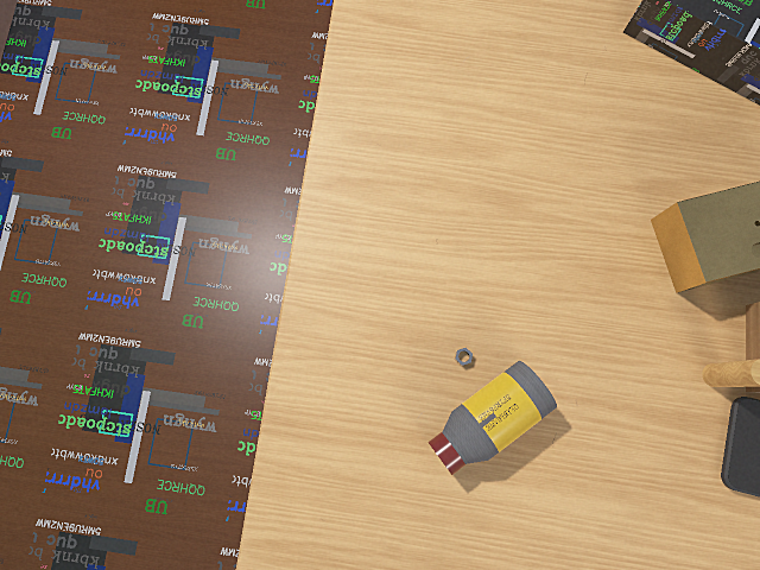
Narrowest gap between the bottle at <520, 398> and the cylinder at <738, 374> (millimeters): 128
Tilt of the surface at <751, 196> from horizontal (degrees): 0
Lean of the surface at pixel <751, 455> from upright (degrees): 90
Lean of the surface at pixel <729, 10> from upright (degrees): 90
